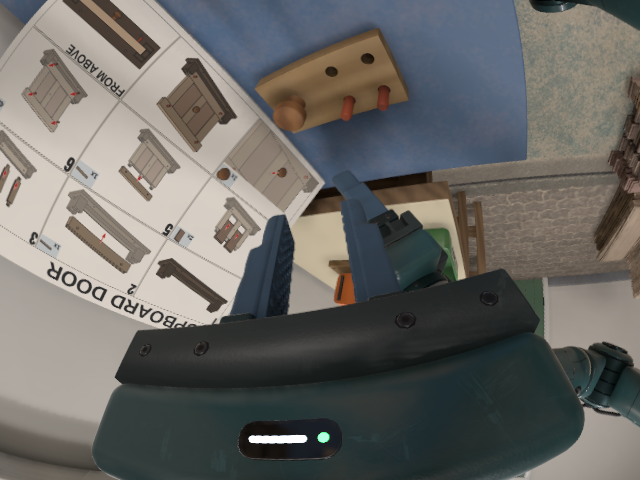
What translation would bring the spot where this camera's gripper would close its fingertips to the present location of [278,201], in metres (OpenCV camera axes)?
(-0.053, -0.042, 0.215)

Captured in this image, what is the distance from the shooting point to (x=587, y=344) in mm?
1647

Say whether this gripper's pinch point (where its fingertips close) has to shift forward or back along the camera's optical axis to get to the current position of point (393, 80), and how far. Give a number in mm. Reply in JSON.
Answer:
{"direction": "forward", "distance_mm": 63}

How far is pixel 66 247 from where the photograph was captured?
208mm

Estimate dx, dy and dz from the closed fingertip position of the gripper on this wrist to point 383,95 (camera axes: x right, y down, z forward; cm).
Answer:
(5.7, -11.6, 6.4)

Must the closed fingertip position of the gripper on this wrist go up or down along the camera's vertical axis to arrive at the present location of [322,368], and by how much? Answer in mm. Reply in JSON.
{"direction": "down", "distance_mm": 35}

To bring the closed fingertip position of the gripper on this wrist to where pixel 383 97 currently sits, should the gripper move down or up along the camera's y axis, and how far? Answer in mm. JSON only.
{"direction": "up", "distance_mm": 113}

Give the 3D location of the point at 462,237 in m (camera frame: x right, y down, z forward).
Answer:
(0.746, -0.013, 1.337)

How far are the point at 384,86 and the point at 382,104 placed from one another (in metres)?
0.027

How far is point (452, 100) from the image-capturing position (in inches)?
9.26

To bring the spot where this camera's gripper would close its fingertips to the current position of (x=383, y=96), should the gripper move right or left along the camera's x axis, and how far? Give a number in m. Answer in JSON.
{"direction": "right", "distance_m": 0.057}

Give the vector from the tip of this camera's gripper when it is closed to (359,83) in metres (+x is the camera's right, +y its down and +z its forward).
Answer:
(0.038, -0.134, 0.074)

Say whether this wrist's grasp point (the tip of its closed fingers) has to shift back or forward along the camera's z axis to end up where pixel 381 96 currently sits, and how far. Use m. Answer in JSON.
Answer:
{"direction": "forward", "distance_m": 0.064}

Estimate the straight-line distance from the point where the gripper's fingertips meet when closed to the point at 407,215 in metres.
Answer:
0.102

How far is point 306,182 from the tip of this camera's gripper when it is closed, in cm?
24.3

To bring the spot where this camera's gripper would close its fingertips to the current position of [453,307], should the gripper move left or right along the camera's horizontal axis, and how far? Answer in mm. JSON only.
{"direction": "right", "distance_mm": 32}

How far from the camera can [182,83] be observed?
0.228 m

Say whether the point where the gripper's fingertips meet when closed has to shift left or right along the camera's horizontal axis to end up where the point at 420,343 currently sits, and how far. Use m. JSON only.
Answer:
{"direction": "right", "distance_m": 0.022}
